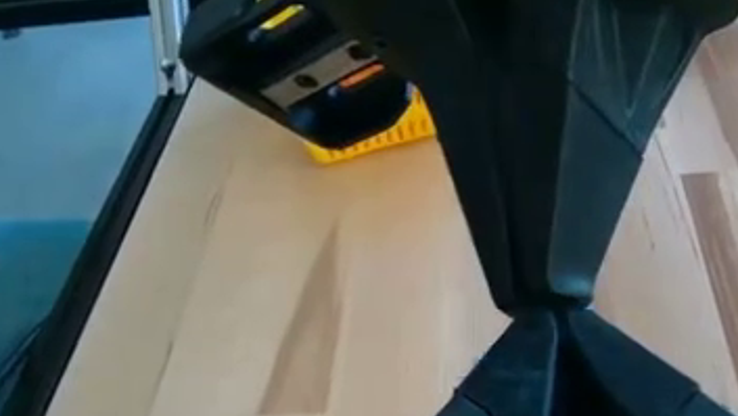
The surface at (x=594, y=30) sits 0.11 m from the camera.
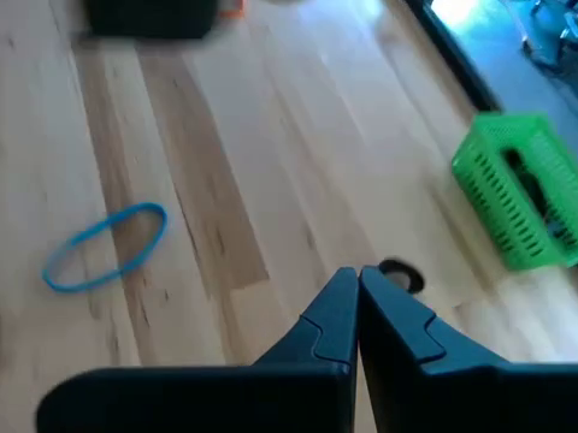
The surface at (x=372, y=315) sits 0.08 m from the camera.
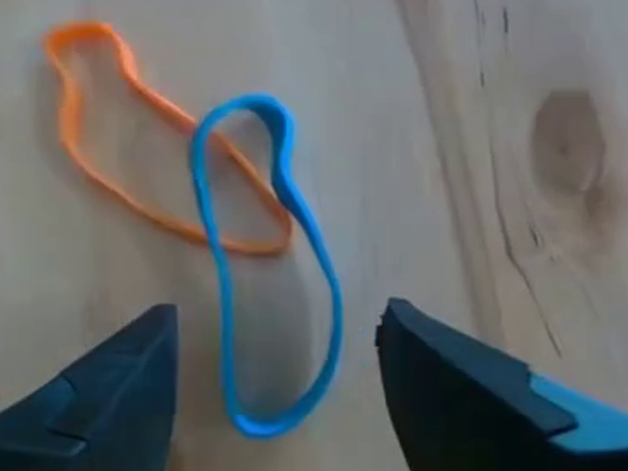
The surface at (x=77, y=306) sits 0.12 m from the camera.
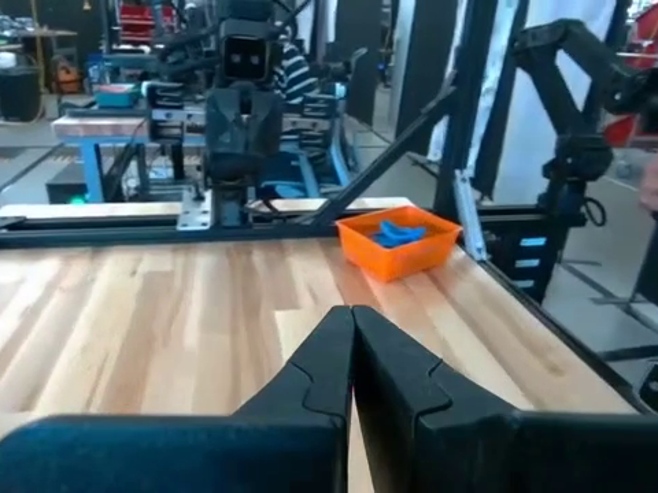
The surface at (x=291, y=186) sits 2.18 m from the camera.
